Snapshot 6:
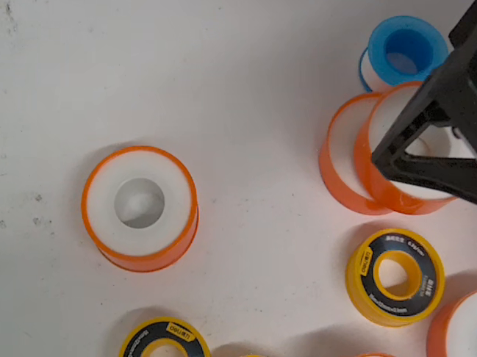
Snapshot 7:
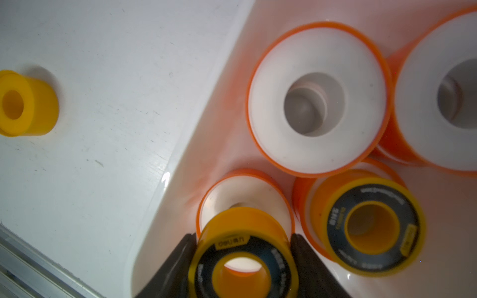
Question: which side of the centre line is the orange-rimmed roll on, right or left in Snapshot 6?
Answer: left

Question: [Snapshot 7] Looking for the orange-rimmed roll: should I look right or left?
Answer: right

